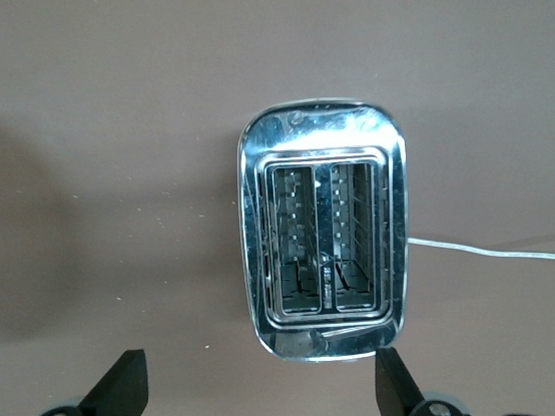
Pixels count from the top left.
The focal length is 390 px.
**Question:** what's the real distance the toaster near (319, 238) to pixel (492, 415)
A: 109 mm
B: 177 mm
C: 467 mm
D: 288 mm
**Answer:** C

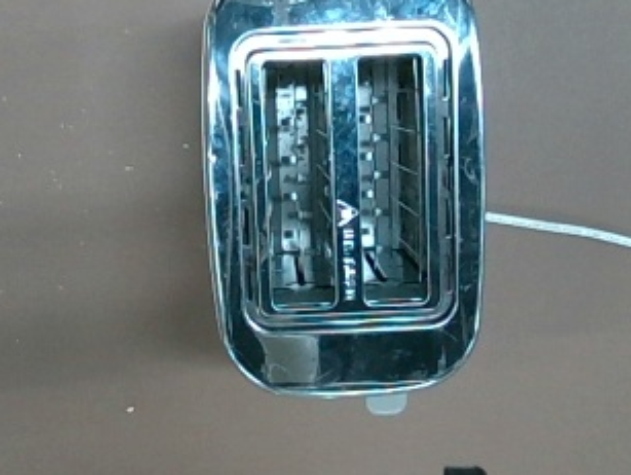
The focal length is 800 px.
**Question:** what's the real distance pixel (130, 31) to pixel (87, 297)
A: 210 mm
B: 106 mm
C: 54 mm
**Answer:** A

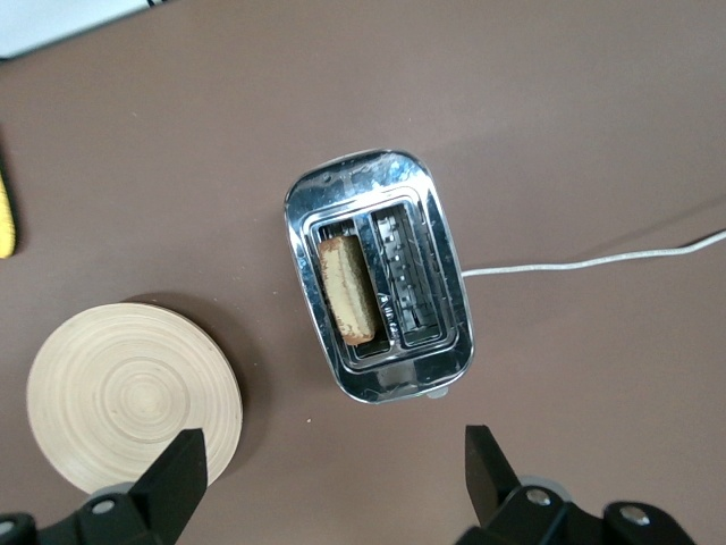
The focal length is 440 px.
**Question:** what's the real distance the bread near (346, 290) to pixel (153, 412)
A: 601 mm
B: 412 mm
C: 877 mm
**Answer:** B

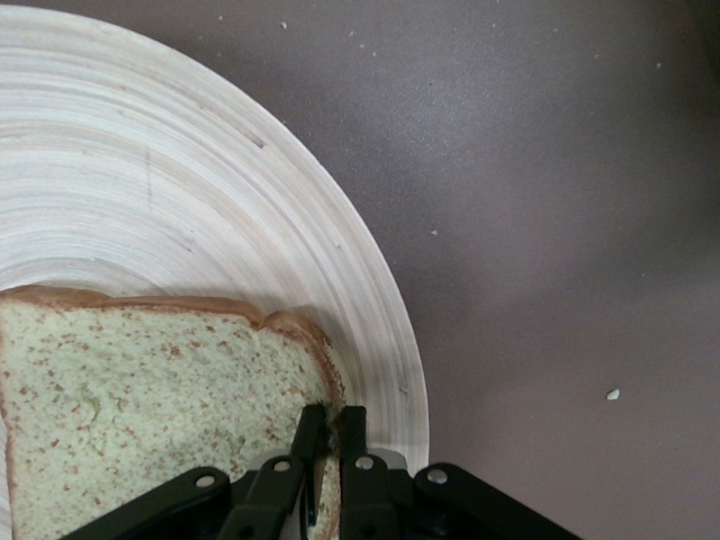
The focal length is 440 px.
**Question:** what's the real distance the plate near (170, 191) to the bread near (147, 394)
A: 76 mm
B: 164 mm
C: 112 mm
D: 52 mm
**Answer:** A

